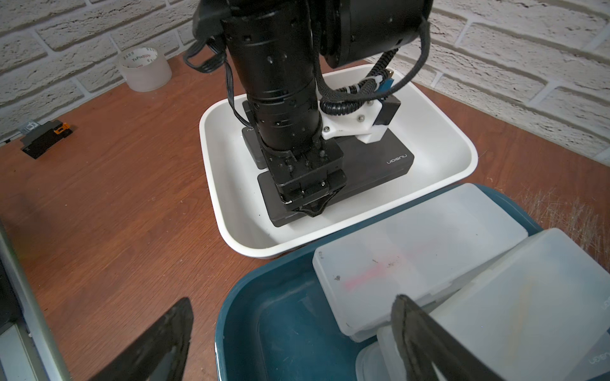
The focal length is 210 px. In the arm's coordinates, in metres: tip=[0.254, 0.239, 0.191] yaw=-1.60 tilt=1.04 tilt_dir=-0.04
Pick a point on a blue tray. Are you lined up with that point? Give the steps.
Blue tray: at (231, 313)
Going straight down, the gripper lands at: (291, 325)
Error right in the image ~ -0.058 m
Error up in the image ~ 0.007 m
Image right, in the arm's axes = (cos(yaw), sin(yaw)) = (cos(-1.60), sin(-1.60)) = (-0.029, -1.000)
Image up, in the arm's axes = (-sin(yaw), cos(yaw)) = (1.000, -0.029)
Move = error right * image right + error up * image up = -0.058 * (-0.029, -1.000) + 0.007 * (1.000, -0.029) = (0.009, 0.058) m
Target = tip + move = (0.254, 0.239) + (0.009, 0.058) = (0.263, 0.297) m
Length of the move = sqrt(0.009**2 + 0.058**2) = 0.059 m
Lined up (within 0.02 m)? 0.059 >= 0.02, so no
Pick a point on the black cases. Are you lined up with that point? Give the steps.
Black cases: at (372, 165)
Going straight down, the gripper lands at: (291, 325)
Error right in the image ~ 0.105 m
Error up in the image ~ 0.170 m
Image right, in the arm's axes = (cos(yaw), sin(yaw)) = (cos(-1.60), sin(-1.60)) = (-0.029, -1.000)
Image up, in the arm's axes = (-sin(yaw), cos(yaw)) = (1.000, -0.029)
Move = error right * image right + error up * image up = 0.105 * (-0.029, -1.000) + 0.170 * (1.000, -0.029) = (0.167, -0.110) m
Target = tip + move = (0.254, 0.239) + (0.167, -0.110) = (0.421, 0.129) m
Length of the move = sqrt(0.167**2 + (-0.110)**2) = 0.200 m
Lined up (within 0.02 m)? 0.200 >= 0.02, so no
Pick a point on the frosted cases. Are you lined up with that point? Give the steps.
Frosted cases: at (429, 243)
Going straight down, the gripper lands at: (291, 325)
Error right in the image ~ 0.129 m
Error up in the image ~ 0.061 m
Image right, in the arm's axes = (cos(yaw), sin(yaw)) = (cos(-1.60), sin(-1.60)) = (-0.029, -1.000)
Image up, in the arm's axes = (-sin(yaw), cos(yaw)) = (1.000, -0.029)
Move = error right * image right + error up * image up = 0.129 * (-0.029, -1.000) + 0.061 * (1.000, -0.029) = (0.057, -0.131) m
Target = tip + move = (0.254, 0.239) + (0.057, -0.131) = (0.311, 0.108) m
Length of the move = sqrt(0.057**2 + (-0.131)**2) = 0.143 m
Lined up (within 0.02 m)? 0.143 >= 0.02, so no
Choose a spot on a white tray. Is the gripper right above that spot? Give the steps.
White tray: at (463, 165)
Going straight down, the gripper lands at: (291, 325)
Error right in the image ~ 0.229 m
Error up in the image ~ 0.173 m
Image right, in the arm's axes = (cos(yaw), sin(yaw)) = (cos(-1.60), sin(-1.60)) = (-0.029, -1.000)
Image up, in the arm's axes = (-sin(yaw), cos(yaw)) = (1.000, -0.029)
Move = error right * image right + error up * image up = 0.229 * (-0.029, -1.000) + 0.173 * (1.000, -0.029) = (0.166, -0.234) m
Target = tip + move = (0.254, 0.239) + (0.166, -0.234) = (0.420, 0.005) m
Length of the move = sqrt(0.166**2 + (-0.234)**2) = 0.287 m
Lined up (within 0.02 m)? 0.287 >= 0.02, so no
